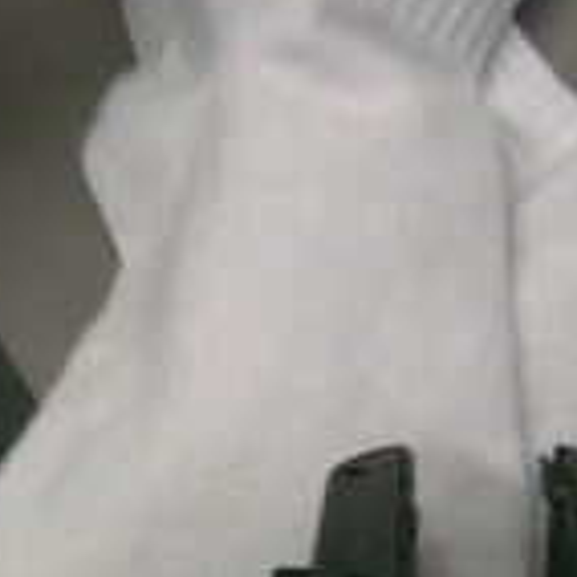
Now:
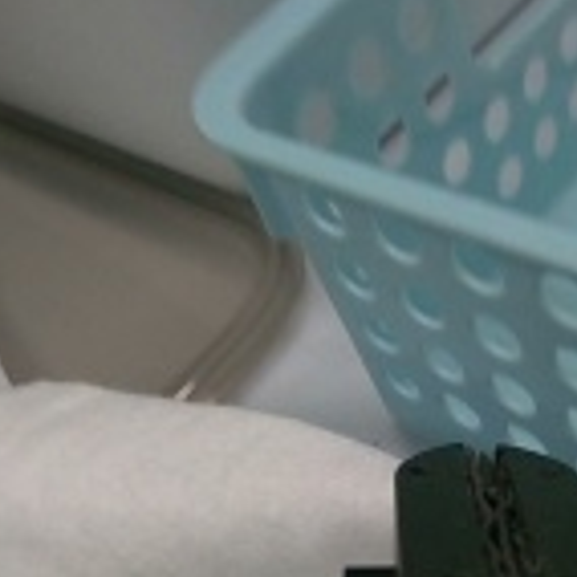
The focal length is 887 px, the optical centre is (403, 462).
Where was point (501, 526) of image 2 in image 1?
on the gripper
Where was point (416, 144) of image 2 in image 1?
out of view
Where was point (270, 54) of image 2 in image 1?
out of view
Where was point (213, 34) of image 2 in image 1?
out of view
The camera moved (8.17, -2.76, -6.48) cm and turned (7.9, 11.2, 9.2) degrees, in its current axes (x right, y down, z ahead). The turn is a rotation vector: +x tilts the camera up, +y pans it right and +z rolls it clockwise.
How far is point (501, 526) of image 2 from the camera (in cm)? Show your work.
Same point in image 1: it moves with the camera, so can't triangulate
Depth by eye ~ 9.3 cm
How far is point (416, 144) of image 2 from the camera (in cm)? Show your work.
Same point in image 1: out of view, so can't triangulate
Depth by eye ~ 17.5 cm
